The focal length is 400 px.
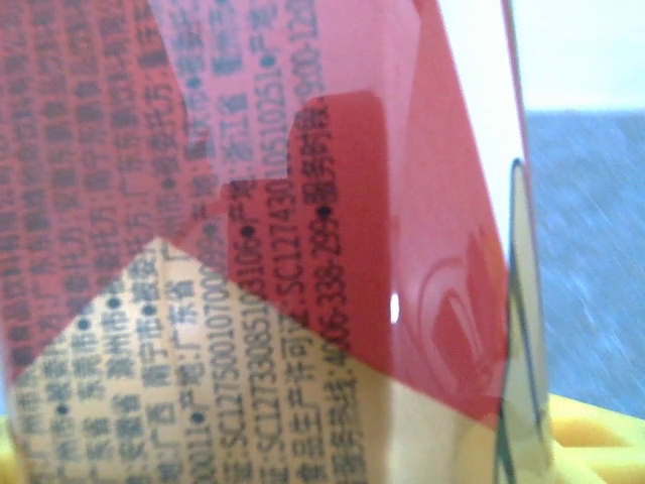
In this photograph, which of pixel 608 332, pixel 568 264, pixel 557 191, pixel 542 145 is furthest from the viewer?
pixel 542 145

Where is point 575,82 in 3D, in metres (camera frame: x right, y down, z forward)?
(0.400, -0.249, 0.607)

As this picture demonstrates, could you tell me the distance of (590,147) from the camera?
59.0 cm

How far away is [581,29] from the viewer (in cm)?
53.6

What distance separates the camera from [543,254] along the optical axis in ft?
1.560

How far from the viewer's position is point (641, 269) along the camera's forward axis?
47.6cm

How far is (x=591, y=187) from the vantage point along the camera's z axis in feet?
1.786

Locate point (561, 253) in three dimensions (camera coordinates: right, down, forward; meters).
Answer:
(0.297, 0.013, 0.478)

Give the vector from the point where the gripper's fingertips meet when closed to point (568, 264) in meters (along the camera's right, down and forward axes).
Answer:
(0.300, -0.009, 0.377)

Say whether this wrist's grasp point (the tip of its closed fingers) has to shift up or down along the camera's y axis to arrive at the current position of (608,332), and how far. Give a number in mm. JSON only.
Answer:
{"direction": "down", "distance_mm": 62}

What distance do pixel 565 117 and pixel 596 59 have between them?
0.280 feet

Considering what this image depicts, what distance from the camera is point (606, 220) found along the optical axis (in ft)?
1.686

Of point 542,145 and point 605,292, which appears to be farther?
point 542,145

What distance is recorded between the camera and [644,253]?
0.489m

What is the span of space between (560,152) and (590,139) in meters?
0.067

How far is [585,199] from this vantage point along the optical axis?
1.742ft

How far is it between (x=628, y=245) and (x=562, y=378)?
22.0 centimetres

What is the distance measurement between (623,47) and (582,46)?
65 millimetres

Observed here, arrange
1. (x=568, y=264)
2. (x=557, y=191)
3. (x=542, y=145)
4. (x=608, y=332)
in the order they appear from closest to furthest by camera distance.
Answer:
(x=608, y=332) → (x=568, y=264) → (x=557, y=191) → (x=542, y=145)

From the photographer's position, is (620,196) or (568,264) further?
(620,196)

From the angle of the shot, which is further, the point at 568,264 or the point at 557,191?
the point at 557,191

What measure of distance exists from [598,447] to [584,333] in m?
0.443

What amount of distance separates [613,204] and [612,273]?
0.391ft

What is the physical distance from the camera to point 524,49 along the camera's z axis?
553 millimetres

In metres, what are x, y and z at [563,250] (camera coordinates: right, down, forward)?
(0.301, 0.009, 0.481)

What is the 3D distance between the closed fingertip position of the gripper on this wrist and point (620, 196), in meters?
0.618
